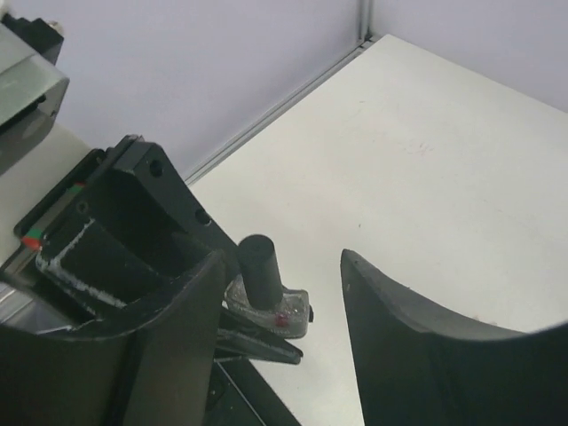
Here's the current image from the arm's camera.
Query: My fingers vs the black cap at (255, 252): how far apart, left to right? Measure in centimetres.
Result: left by 1.0 cm
